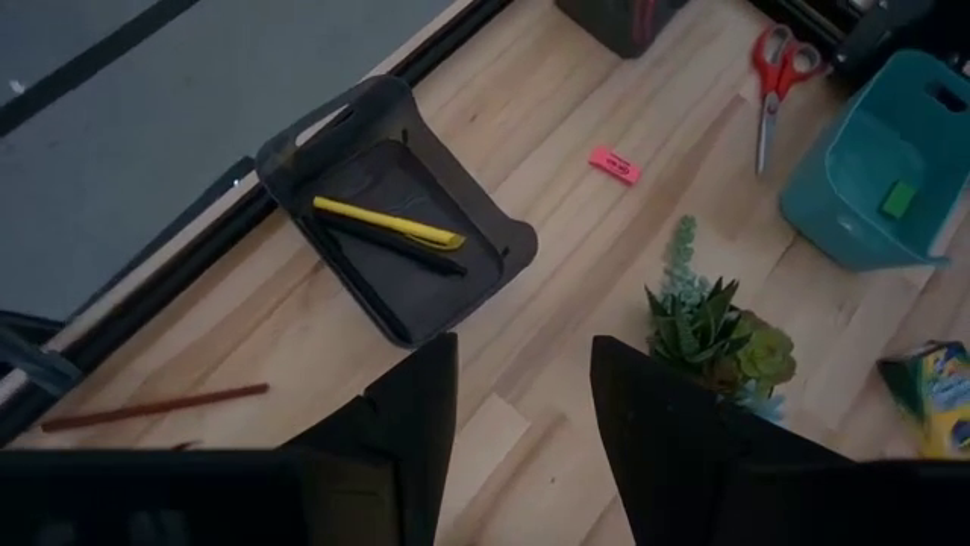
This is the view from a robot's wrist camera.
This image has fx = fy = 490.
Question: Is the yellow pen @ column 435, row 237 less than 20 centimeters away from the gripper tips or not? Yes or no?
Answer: No

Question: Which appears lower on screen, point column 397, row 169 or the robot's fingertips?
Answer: The robot's fingertips

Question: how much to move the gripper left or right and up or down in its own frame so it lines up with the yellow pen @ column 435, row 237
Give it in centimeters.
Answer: Left by 5.8 centimeters, down by 5.9 centimeters

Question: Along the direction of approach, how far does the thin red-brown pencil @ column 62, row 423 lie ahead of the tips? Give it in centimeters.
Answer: 21.4 centimeters

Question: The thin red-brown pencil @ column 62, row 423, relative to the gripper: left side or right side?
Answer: Left

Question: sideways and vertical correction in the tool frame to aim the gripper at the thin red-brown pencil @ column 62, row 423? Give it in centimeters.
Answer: Left by 33.7 centimeters, down by 17.7 centimeters

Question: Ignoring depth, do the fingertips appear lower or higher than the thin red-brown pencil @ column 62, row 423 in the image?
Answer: Higher

